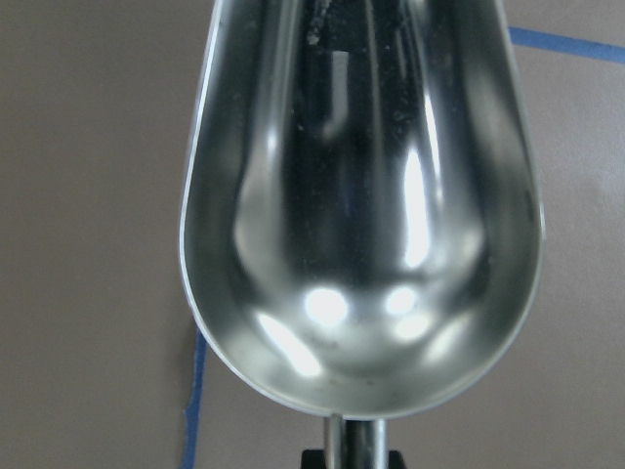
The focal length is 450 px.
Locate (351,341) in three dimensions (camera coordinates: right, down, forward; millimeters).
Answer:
(12, 36, 149)

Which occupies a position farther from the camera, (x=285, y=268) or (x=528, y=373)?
(x=528, y=373)

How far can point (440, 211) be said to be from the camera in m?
0.158

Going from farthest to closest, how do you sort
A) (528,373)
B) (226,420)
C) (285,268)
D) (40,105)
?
(528,373), (226,420), (40,105), (285,268)

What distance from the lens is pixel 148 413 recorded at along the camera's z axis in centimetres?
27.8

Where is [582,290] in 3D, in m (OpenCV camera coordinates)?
(0.181, 0.039, 0.303)

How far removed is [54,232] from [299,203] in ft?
0.595

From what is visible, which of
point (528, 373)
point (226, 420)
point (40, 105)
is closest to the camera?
point (40, 105)

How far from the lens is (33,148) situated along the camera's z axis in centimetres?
25.5

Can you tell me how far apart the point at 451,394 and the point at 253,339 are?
63 millimetres

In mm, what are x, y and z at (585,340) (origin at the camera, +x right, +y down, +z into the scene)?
(185, 73, 307)

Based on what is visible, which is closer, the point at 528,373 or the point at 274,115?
the point at 274,115

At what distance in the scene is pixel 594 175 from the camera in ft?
0.970

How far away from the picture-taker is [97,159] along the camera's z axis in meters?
0.260

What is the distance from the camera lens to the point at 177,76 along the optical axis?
0.259 meters

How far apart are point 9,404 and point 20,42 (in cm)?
20.9

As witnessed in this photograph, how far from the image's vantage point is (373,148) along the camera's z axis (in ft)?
0.510

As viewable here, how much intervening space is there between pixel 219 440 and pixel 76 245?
14.8 cm

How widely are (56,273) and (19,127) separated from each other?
8.5 centimetres

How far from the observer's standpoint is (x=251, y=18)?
16.2cm

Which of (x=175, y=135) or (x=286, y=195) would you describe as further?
(x=175, y=135)

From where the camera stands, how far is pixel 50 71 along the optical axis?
251 millimetres

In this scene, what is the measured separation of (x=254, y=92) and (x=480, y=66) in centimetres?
9.1
